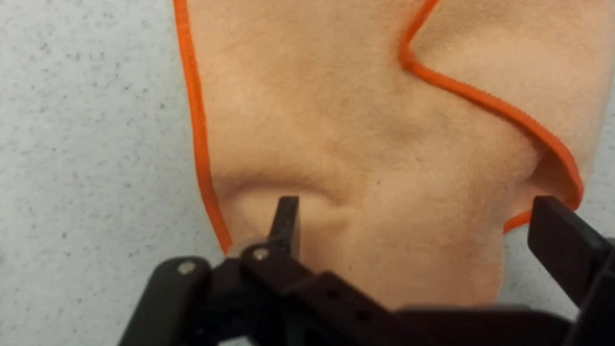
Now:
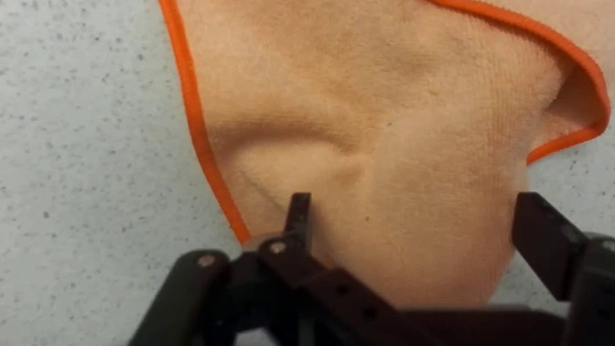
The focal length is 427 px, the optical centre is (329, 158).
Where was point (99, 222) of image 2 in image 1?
[109, 246]
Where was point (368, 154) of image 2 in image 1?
[356, 208]
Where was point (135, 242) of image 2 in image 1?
[140, 267]
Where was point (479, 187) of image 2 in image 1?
[453, 251]
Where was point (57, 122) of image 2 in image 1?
[84, 156]
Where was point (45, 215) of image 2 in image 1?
[63, 235]
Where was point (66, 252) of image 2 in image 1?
[77, 271]
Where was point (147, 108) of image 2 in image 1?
[163, 149]
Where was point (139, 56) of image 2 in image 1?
[161, 106]
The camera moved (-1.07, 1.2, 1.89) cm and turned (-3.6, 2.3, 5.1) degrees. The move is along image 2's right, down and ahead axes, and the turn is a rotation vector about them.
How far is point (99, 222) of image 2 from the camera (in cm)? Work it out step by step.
In image 1: (109, 246)
Lens distortion: small
Corrected for the turn = (109, 246) rotated by (3.6, -2.3, -5.1) degrees = (97, 240)
Disparity in y = 240 - 222 = 18 px
Pixels from centre = 240 - 158 = 82 px
Depth = (focal length * move down - pixels from centre * move ahead) / disparity = (427 * 1.2 - 82 * 1.89) / 18 = (512.4 - 154.98) / 18 = 357.42 / 18 = 19.9 cm
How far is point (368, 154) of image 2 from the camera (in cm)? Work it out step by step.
In image 1: (356, 208)
Lens distortion: small
Corrected for the turn = (356, 208) rotated by (3.6, -2.3, -5.1) degrees = (342, 179)
Disparity in x = 342 - 368 = -26 px
Pixels from centre = 342 - 329 = 13 px
Depth = (focal length * move right - pixels from centre * move ahead) / disparity = (427 * (-1.07) - 13 * 1.89) / (-26) = (-456.89 - 24.57) / (-26) = -481.46 / (-26) = 18.5 cm
